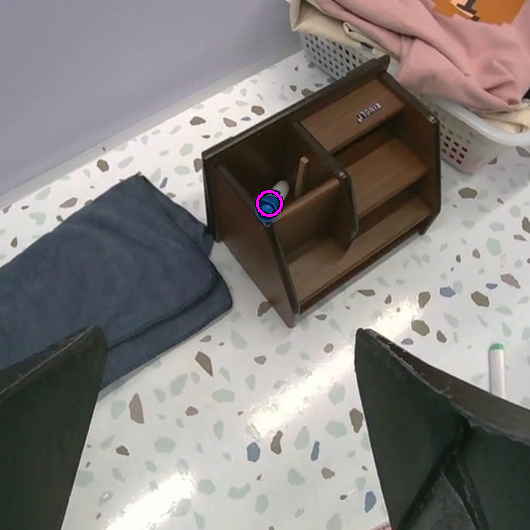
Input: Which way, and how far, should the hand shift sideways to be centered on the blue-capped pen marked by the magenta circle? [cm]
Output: right by 2.1 centimeters
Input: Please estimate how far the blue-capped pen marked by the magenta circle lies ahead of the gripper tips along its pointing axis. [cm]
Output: 16.3 centimeters
